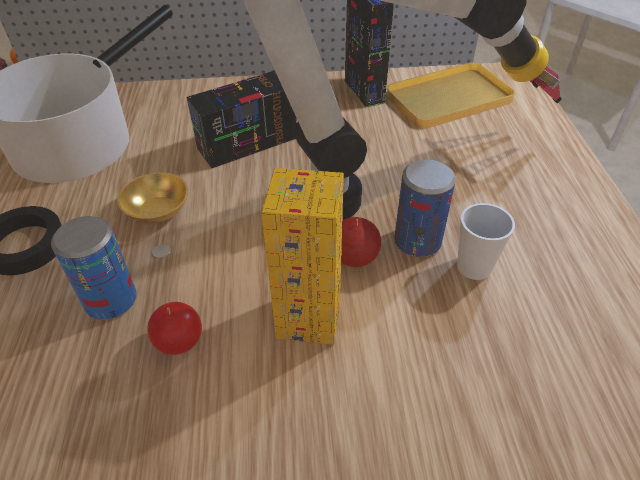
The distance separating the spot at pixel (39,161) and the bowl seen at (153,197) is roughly 182 mm.
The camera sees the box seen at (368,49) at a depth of 933 mm.
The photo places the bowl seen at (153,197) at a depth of 840 mm.
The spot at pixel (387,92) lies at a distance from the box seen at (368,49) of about 114 mm.
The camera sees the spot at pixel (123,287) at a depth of 671 mm.
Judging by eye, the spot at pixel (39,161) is 841 mm from the camera.
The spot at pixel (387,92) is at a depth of 1027 mm.
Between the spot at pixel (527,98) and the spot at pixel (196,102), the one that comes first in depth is the spot at pixel (196,102).
